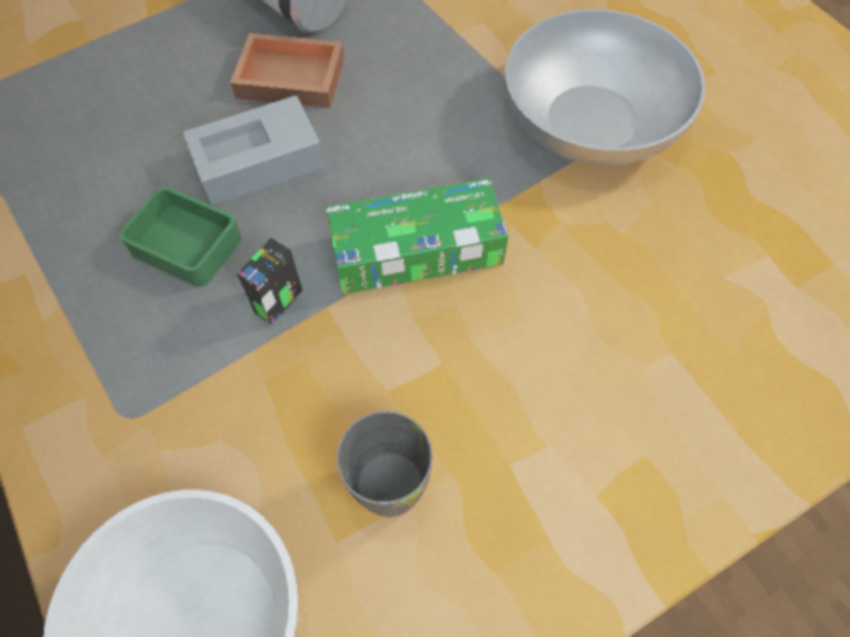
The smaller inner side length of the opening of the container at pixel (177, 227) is 5 cm.
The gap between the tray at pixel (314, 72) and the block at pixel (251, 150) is 2 cm.
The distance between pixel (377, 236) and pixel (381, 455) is 15 cm.
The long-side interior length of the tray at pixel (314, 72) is 7 cm.
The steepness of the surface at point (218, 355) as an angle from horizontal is 0 deg.
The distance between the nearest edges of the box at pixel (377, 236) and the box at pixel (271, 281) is 3 cm.
